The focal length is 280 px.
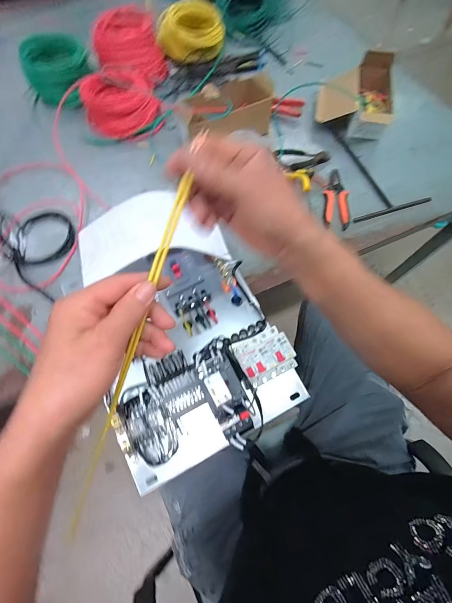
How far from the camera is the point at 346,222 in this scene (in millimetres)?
606

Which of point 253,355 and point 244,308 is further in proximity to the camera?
point 244,308

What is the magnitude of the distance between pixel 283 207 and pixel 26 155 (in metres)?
0.845

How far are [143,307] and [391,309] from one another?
0.257 m

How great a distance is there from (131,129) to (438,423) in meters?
0.851

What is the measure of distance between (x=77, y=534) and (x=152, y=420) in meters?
0.773

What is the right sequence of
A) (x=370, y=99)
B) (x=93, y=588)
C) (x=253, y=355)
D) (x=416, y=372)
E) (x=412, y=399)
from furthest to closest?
(x=93, y=588) > (x=370, y=99) > (x=253, y=355) > (x=412, y=399) > (x=416, y=372)

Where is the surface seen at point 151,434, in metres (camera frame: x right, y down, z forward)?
(-0.121, 0.215, 0.450)

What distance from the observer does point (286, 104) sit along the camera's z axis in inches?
29.53

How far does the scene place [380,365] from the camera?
339 mm

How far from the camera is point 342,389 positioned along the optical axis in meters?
0.521

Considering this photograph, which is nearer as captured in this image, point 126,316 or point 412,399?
point 126,316

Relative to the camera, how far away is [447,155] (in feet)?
2.375

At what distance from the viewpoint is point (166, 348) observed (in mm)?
261

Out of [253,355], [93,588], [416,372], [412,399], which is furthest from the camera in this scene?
[93,588]

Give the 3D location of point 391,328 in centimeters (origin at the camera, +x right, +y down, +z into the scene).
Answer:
(18.3, 2.9, 30.7)

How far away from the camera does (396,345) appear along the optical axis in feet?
1.026

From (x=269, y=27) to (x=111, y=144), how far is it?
2.099 ft

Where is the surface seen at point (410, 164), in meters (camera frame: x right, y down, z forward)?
(0.528, -0.391, 0.798)

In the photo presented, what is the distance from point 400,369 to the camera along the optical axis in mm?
322

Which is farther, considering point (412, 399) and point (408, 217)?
point (408, 217)

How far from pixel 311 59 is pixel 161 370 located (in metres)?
1.018

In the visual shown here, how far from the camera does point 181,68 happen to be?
821mm
